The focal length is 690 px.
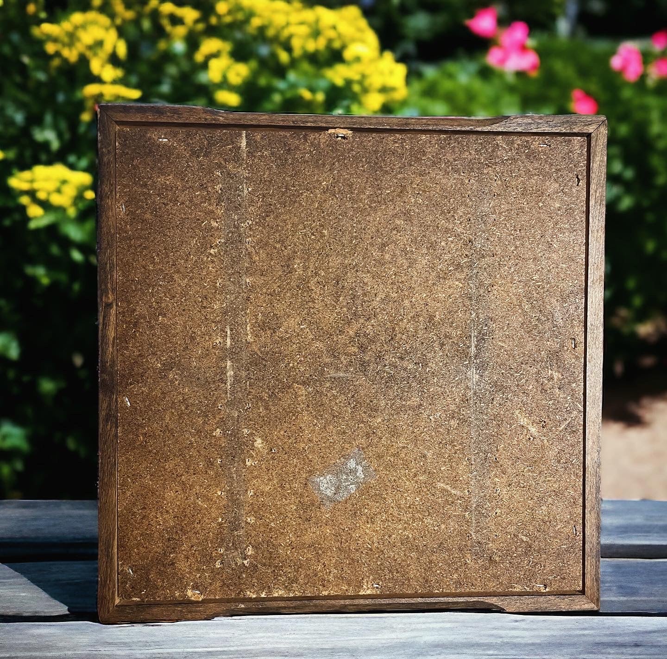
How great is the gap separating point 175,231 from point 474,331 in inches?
21.1

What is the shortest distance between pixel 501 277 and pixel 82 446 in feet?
4.55

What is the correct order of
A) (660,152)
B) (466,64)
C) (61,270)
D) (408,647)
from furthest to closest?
(466,64), (660,152), (61,270), (408,647)

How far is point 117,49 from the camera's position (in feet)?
6.22

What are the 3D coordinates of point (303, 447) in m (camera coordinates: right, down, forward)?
(-0.05, 0.20, 1.19)

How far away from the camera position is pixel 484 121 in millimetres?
1183

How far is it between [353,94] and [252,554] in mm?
1306

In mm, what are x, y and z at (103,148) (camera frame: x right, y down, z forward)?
(-377, -298, 1142)

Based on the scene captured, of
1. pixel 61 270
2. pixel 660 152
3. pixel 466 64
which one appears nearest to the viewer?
pixel 61 270

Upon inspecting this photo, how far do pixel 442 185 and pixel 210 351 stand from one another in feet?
1.60

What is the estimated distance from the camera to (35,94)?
6.50 feet

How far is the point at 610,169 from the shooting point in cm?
303

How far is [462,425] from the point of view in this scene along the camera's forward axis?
121 cm

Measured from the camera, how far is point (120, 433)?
1169mm

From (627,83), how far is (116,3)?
94.7 inches

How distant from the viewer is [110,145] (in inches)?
45.0

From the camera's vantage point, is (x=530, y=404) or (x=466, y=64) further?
(x=466, y=64)

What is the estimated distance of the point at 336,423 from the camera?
120 cm

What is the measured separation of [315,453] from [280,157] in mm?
509

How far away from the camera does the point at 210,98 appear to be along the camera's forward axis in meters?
1.98

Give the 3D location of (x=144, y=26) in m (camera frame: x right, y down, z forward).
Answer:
(-0.58, -0.93, 2.12)

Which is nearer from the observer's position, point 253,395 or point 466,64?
point 253,395
